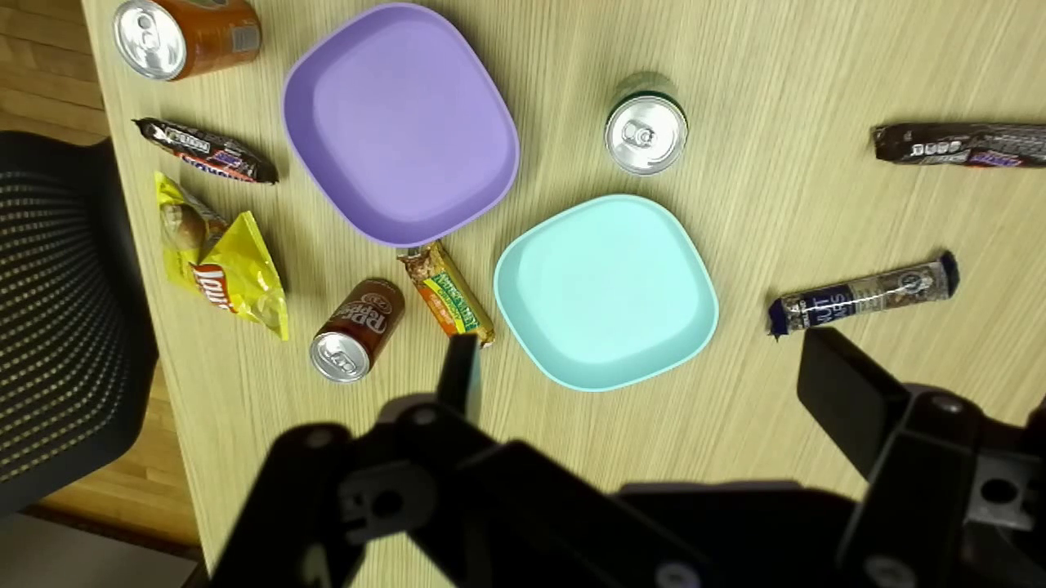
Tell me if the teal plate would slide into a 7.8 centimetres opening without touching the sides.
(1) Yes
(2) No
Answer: 2
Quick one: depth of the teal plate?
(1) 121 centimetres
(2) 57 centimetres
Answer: 2
